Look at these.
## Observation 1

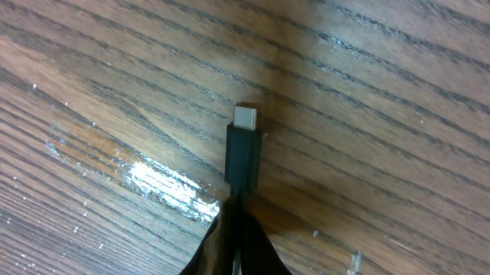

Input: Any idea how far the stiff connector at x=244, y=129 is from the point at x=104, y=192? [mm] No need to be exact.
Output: 64
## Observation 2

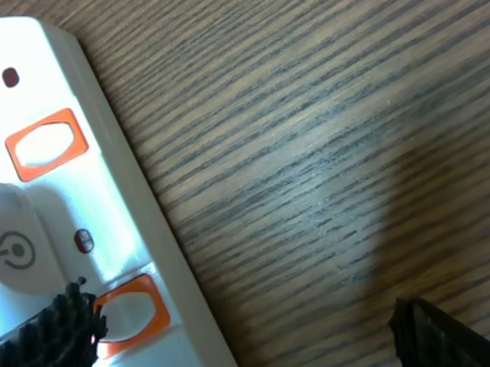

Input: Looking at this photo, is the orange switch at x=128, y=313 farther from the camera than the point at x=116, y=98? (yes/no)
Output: No.
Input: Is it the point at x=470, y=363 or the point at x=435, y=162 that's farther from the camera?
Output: point at x=435, y=162
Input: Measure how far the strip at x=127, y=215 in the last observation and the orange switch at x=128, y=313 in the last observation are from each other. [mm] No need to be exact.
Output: 26
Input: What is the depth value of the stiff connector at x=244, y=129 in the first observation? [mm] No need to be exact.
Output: 83
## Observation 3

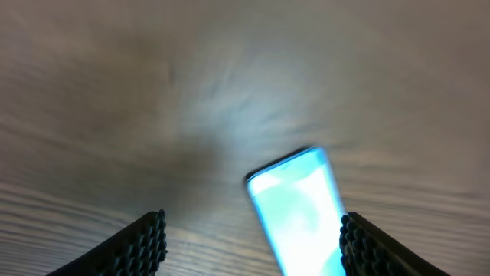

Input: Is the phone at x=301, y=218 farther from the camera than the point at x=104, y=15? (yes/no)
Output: Yes.
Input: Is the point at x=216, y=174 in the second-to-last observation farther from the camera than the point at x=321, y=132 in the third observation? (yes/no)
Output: No.
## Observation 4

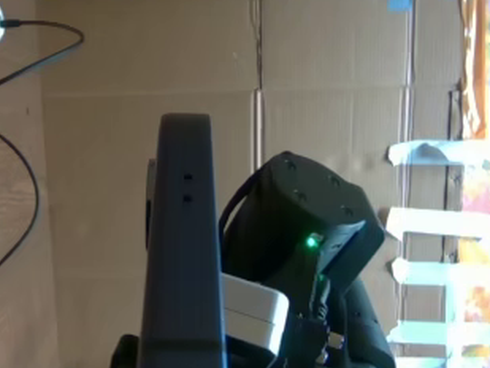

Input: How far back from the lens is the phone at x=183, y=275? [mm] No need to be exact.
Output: 85
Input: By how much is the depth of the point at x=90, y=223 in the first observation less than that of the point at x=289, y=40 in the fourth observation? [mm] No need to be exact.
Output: 980
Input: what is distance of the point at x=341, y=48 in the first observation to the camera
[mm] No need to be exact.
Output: 76
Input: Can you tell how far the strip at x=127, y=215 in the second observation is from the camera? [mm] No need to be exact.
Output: 115
